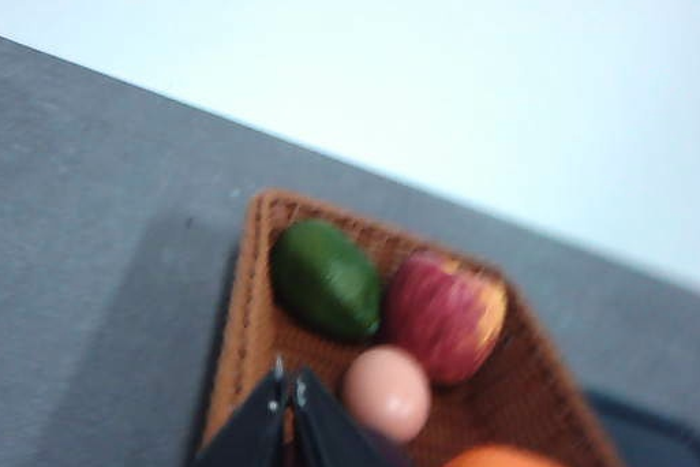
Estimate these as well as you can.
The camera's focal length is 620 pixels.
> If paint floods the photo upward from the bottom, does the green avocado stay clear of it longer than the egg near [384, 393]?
Yes.
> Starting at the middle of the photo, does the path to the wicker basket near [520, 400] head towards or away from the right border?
Towards.
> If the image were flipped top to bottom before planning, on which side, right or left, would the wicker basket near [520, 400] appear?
Right.
